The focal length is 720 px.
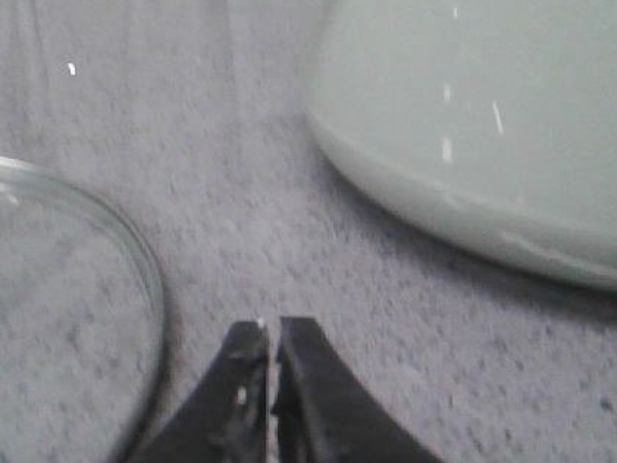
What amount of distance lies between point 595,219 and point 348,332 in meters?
0.077

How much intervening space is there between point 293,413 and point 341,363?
1.1cm

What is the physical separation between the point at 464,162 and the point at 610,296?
0.249 feet

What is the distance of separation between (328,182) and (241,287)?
0.082m

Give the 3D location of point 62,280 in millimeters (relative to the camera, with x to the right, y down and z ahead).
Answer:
(-84, 16, 244)

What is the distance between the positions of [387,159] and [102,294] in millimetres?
103

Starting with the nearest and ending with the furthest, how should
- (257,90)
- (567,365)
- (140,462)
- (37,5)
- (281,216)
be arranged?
1. (140,462)
2. (567,365)
3. (281,216)
4. (257,90)
5. (37,5)

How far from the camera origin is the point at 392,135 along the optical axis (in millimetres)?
223

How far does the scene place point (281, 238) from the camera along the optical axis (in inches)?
10.61

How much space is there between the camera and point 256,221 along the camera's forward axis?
0.919 feet

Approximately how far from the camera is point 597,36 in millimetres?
179

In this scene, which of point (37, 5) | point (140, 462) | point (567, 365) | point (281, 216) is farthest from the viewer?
point (37, 5)

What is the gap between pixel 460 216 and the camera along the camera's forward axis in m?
0.222

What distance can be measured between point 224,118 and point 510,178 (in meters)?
0.194

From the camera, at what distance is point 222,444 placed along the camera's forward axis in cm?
7.4

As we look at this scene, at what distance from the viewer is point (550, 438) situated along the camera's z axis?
193mm

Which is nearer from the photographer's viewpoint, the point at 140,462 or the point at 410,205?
the point at 140,462

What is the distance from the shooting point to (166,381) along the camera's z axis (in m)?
0.206

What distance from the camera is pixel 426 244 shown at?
26.9 cm

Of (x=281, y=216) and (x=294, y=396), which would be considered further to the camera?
(x=281, y=216)

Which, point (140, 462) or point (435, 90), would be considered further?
point (435, 90)

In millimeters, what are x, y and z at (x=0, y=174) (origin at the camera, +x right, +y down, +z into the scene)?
(-133, -25, 308)

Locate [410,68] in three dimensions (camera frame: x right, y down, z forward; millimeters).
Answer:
(30, -47, 210)
